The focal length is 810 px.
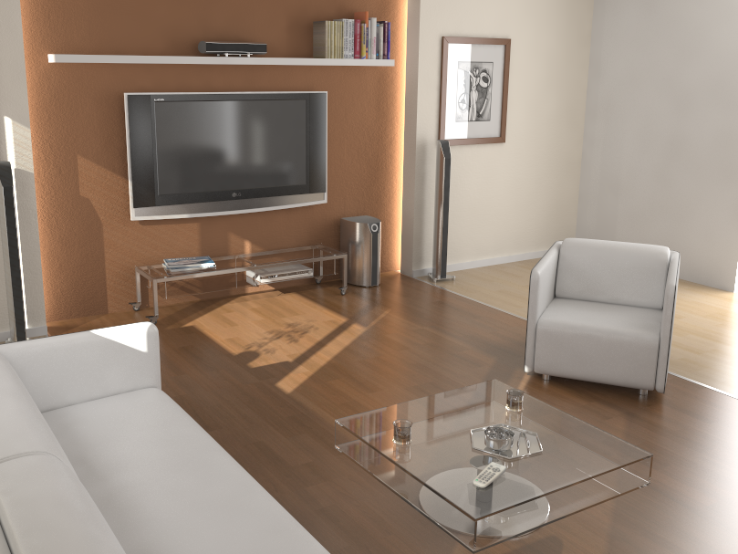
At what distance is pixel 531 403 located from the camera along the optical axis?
11.9 feet

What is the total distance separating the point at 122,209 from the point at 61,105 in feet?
2.68

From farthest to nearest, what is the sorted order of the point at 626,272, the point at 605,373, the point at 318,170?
the point at 318,170, the point at 626,272, the point at 605,373

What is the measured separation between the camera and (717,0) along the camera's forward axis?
640 cm

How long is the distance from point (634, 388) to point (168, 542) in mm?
2911

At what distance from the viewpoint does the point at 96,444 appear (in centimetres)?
300

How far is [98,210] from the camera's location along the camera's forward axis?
5579 mm

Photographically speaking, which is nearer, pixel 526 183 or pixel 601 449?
pixel 601 449

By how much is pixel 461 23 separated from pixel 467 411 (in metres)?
4.10

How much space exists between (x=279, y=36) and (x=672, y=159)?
347 centimetres

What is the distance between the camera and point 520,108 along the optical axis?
719 cm

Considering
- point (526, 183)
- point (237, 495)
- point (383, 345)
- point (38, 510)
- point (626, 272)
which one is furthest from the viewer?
point (526, 183)

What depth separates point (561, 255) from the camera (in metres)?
5.05

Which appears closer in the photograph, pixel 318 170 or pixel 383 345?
pixel 383 345

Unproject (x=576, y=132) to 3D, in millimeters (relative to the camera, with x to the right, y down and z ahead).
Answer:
(1947, -1357, 7640)

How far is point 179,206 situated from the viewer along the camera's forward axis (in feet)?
19.1

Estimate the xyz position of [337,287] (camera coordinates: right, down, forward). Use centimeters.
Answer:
(-26, 8, 658)

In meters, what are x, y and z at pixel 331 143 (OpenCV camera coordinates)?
(-0.30, -1.07, 6.49)

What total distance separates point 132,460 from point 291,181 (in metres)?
3.67

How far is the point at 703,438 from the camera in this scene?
4007 millimetres

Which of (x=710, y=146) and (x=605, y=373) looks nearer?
(x=605, y=373)

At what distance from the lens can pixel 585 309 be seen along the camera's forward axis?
188 inches

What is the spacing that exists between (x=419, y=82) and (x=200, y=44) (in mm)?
1822
